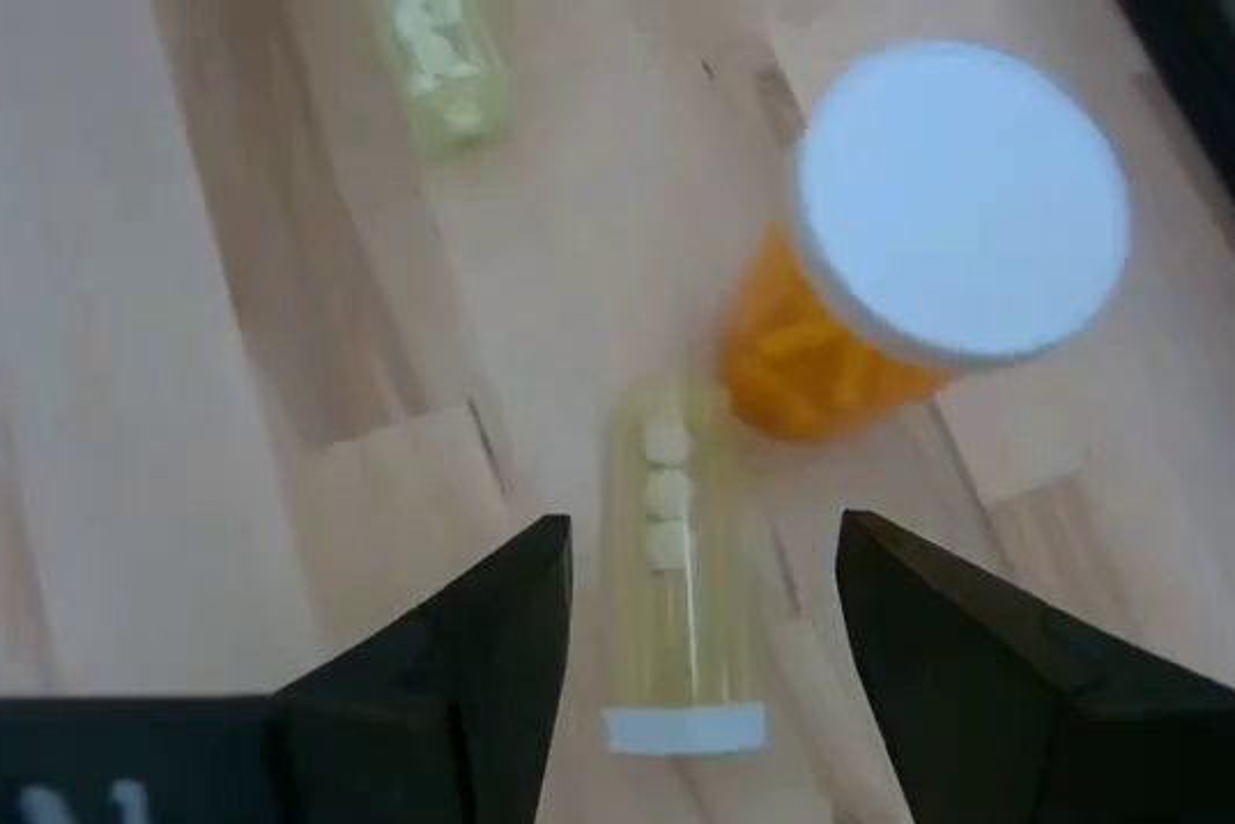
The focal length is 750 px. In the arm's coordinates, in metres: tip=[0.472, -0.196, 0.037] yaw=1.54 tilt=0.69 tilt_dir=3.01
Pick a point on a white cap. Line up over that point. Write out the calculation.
White cap: at (957, 192)
Spot straight below the gripper: (677, 578)
Gap right in the picture: about 0.026 m
Gap up in the picture: about 0.039 m
Picture right, in the arm's axes = (cos(yaw), sin(yaw)) = (cos(1.54), sin(1.54)) = (0.031, 1.000)
Picture up, in the arm's axes = (-sin(yaw), cos(yaw)) = (-1.000, 0.031)
Move = gap right * picture right + gap up * picture up = 0.026 * (0.031, 1.000) + 0.039 * (-1.000, 0.031) = (-0.038, 0.027) m
Goal = tip + move = (0.472, -0.196) + (-0.038, 0.027) = (0.434, -0.169) m
Length of the move = sqrt((-0.038)^2 + 0.027^2) = 0.047 m
Lined up before moving (within 0.02 m)? 0.047 >= 0.02, so no
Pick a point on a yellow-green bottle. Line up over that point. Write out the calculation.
Yellow-green bottle: at (440, 54)
Spot straight below the gripper: (677, 578)
Gap right in the picture: about -0.053 m
Gap up in the picture: about 0.110 m
Picture right, in the arm's axes = (cos(yaw), sin(yaw)) = (cos(1.54), sin(1.54)) = (0.031, 1.000)
Picture up, in the arm's axes = (-sin(yaw), cos(yaw)) = (-1.000, 0.031)
Move = gap right * picture right + gap up * picture up = -0.053 * (0.031, 1.000) + 0.110 * (-1.000, 0.031) = (-0.112, -0.050) m
Goal = tip + move = (0.472, -0.196) + (-0.112, -0.050) = (0.360, -0.246) m
Length of the move = sqrt((-0.112)^2 + (-0.050)^2) = 0.123 m
Lined up before moving (within 0.02 m)? 0.123 >= 0.02, so no
